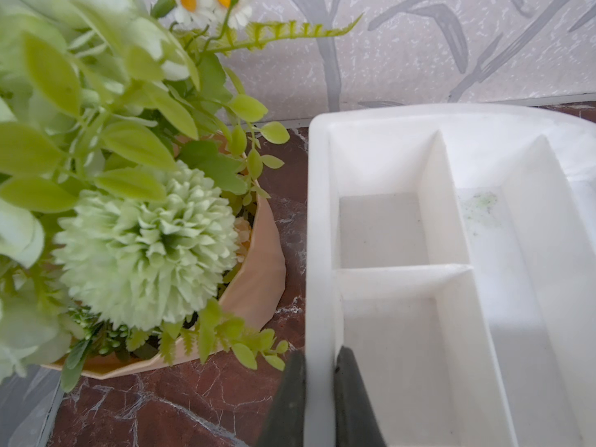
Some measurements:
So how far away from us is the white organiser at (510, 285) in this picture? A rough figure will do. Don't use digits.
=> fifteen centimetres
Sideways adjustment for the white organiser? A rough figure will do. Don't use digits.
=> right ten centimetres
